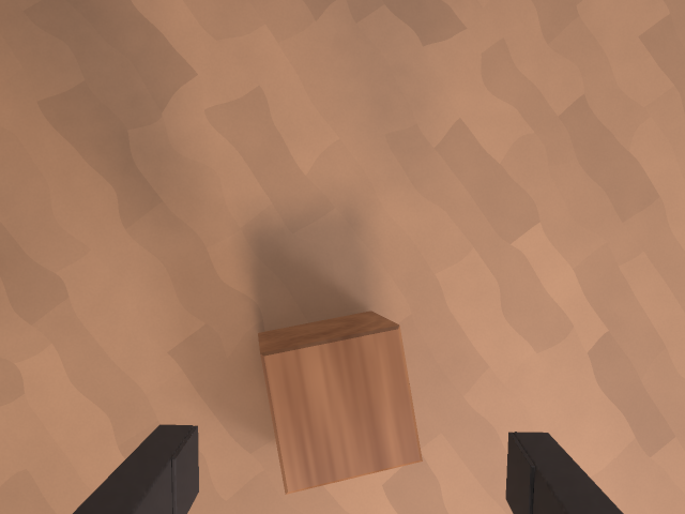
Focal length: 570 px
estimated 3D distance, point (430, 89) to point (491, 367)	4.3 inches
depth at point (279, 285)	8.2 inches
the cube at pixel (339, 399) z distance from camera	6.6 inches
estimated depth of point (491, 367)	8.7 inches
distance from camera to point (485, 391)	8.7 inches
